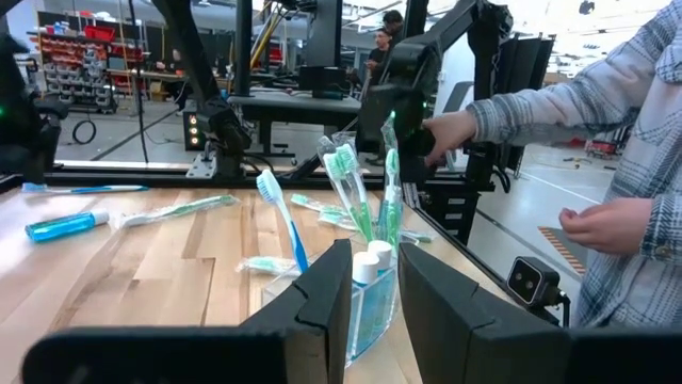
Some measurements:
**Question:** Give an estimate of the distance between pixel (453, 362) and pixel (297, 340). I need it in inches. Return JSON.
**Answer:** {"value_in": 1.6}

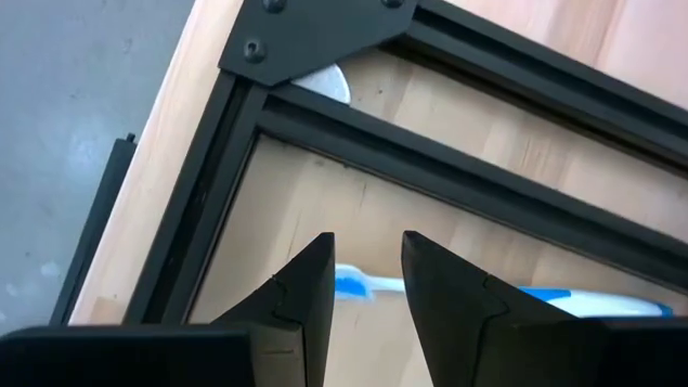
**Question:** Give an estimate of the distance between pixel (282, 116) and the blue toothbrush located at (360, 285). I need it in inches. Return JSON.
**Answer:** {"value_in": 3.0}

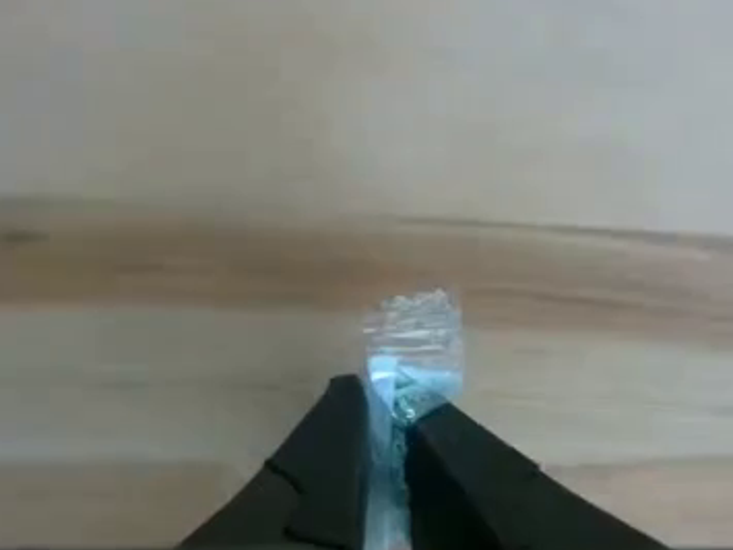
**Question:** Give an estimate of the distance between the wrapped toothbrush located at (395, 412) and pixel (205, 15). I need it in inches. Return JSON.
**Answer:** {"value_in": 2.6}

